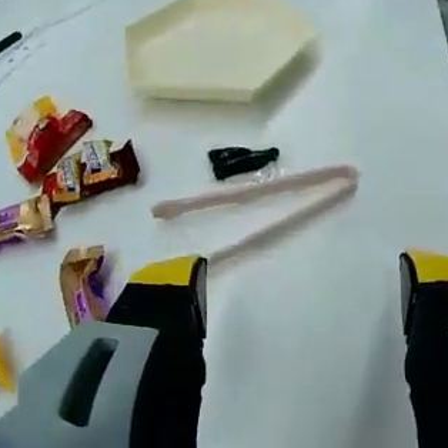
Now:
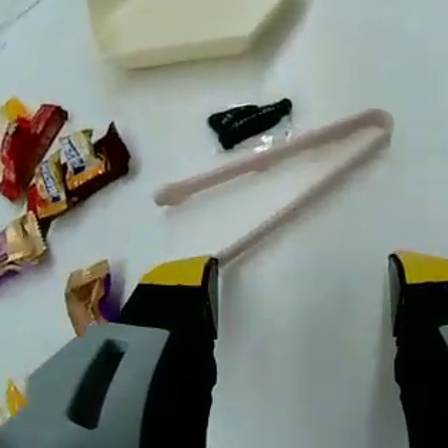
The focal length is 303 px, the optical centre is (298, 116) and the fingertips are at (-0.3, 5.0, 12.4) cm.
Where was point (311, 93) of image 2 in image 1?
[299, 145]
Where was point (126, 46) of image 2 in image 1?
[152, 77]
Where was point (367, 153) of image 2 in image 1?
[335, 197]
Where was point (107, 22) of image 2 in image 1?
[140, 50]
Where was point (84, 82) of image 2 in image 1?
[113, 98]
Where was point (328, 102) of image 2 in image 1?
[312, 153]
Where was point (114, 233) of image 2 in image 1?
[114, 228]
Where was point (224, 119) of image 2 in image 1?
[221, 155]
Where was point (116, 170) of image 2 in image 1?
[126, 178]
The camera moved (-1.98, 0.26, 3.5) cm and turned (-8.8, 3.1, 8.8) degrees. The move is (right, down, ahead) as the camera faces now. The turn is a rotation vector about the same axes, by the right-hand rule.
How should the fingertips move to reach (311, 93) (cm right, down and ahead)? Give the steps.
Match in image 1: (299, 145)
Lens distortion: small
With the camera's turn undone = (299, 145) rotated by (8.8, -3.1, -8.8) degrees = (283, 99)
Shift in x = 283 - 311 = -28 px
Pixels from centre = 283 - 298 = -15 px
Depth = (focal length * move right - pixels from centre * move ahead) / shift = (303 * (-1.98) - (-15) * 3.5) / (-28) = (-599.94 - (-52.5)) / (-28) = -547.44 / (-28) = 19.6 cm
Right of the camera = (x - centre x) * depth / focal length = (311 - 298) * 19.6 / 303 = 0.8 cm
Down from the camera = (y - centre y) * depth / focal length = (93 - 116) * 19.6 / 303 = -1.5 cm
Offset = (right, down, depth) - fingertips = (0.8, -1.5, 19.6) - (-0.3, 5.0, 12.4) = (1.1, -6.5, 7.2) cm
Between the fingers? no
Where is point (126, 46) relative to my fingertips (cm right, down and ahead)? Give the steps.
Match in image 1: (152, 77)
Lens distortion: too large to triangulate
Estimated depth: about 22.5 cm
Right of the camera: about -14.8 cm
Down from the camera: about -6.0 cm
Offset = (right, down, depth) - fingertips = (-14.8, -6.0, 22.5) - (-0.3, 5.0, 12.4) = (-14.5, -11.0, 10.1) cm
Between the fingers? no
